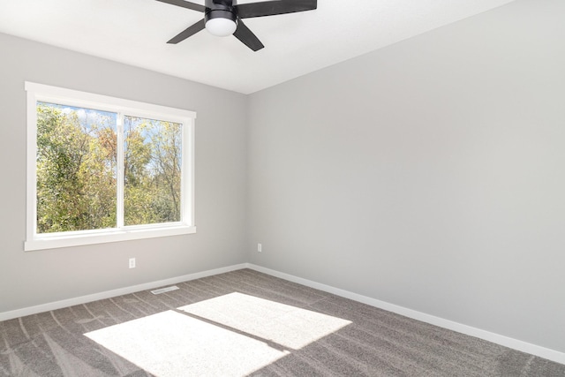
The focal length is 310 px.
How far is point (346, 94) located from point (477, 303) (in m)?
2.42

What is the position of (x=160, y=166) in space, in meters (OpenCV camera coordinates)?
(-1.62, -0.29, 4.05)

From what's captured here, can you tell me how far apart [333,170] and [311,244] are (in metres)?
0.98

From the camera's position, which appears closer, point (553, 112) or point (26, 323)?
point (553, 112)

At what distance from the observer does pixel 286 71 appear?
387 cm

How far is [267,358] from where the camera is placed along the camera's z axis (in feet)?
7.38

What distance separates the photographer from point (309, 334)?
2.63 metres

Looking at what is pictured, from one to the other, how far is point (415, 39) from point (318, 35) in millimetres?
933

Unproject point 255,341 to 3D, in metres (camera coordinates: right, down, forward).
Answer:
(-0.22, 1.26, 2.51)

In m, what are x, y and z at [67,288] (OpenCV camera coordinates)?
(-2.26, 1.05, 3.21)

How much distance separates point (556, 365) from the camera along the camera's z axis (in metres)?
2.16

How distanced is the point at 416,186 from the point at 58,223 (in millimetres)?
3721

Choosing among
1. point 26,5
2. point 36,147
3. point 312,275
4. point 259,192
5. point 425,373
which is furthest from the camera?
point 259,192

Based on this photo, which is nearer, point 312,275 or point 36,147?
point 36,147

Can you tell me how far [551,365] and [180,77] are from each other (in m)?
4.64

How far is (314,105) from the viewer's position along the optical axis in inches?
152

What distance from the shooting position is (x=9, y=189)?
2.90m

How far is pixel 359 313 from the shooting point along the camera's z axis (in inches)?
120

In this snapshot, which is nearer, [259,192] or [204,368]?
[204,368]

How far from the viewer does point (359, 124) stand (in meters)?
3.39

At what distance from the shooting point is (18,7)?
96.8 inches

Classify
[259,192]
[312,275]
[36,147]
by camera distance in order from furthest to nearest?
[259,192]
[312,275]
[36,147]

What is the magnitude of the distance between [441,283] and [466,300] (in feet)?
0.73
